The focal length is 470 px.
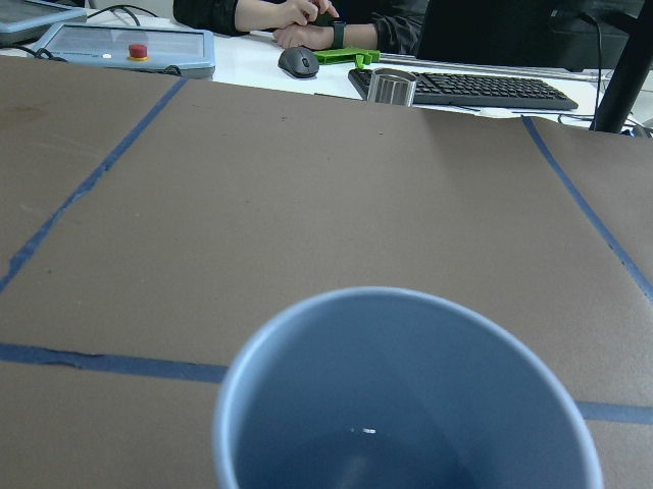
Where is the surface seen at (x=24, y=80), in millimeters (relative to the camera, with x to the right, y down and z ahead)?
(-311, -167, 483)

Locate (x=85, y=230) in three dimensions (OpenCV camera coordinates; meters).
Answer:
(-0.155, -0.008, 0.302)

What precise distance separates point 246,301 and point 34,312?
0.109 meters

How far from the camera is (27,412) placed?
0.199 meters

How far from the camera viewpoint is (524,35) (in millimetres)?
613

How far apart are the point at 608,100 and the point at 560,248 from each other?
38.9 cm

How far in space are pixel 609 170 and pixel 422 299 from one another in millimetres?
407

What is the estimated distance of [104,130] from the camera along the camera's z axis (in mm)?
416

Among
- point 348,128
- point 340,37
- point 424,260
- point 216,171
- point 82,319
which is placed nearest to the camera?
point 82,319

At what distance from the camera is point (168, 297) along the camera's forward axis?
26.3 centimetres

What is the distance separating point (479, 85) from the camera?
0.939m

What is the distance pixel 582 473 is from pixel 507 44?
1.977 ft

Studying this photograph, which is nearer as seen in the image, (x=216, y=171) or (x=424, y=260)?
(x=424, y=260)

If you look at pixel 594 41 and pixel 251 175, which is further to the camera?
pixel 594 41

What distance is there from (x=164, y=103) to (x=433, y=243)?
315 millimetres

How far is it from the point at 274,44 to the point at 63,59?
46.1cm

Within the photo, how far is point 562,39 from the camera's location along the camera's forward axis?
24.93 inches

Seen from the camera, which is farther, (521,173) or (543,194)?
(521,173)

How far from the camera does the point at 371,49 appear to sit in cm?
105.1

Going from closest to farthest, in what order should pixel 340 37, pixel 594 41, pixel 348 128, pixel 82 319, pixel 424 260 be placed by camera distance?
pixel 82 319 → pixel 424 260 → pixel 348 128 → pixel 594 41 → pixel 340 37

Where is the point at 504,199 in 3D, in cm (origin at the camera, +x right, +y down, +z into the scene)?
(15.1, -3.7, 40.4)

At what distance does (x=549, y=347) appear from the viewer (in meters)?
0.268

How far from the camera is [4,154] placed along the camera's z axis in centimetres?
36.4
